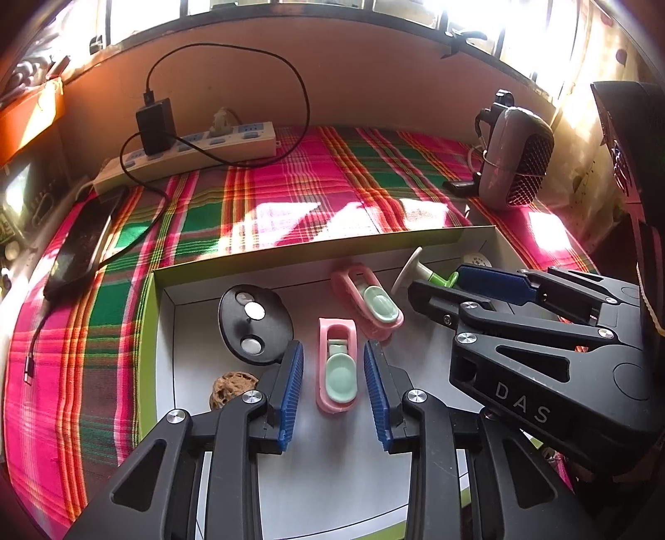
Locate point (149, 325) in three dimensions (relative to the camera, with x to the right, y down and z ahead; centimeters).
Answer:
(-9.0, 2.2, 10.2)

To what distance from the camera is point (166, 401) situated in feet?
0.32

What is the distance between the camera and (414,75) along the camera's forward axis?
1.027 ft

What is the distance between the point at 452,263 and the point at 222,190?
220 millimetres

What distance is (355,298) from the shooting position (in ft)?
0.45

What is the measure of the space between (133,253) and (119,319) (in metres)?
0.07

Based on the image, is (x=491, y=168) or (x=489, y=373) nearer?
(x=489, y=373)

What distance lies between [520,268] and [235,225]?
22.5 cm

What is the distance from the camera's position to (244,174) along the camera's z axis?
9.72 inches

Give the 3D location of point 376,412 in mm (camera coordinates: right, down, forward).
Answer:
(16, 49, 87)

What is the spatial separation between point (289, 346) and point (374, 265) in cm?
8.1

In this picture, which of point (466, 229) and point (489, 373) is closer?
point (489, 373)

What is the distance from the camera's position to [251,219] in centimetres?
19.8

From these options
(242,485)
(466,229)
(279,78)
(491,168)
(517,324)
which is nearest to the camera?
(242,485)

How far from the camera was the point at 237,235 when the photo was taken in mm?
187

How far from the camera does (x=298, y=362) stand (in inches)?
4.24

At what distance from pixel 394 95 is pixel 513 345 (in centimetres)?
44.2

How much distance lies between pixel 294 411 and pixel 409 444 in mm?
45

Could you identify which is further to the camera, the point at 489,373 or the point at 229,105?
the point at 229,105

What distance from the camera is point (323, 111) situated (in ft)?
1.15

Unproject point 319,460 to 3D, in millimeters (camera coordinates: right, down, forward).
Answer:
(-6, 85, 101)

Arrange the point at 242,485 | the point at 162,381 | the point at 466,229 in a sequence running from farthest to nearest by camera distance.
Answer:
the point at 466,229 → the point at 162,381 → the point at 242,485

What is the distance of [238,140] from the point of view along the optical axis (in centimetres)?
25.4
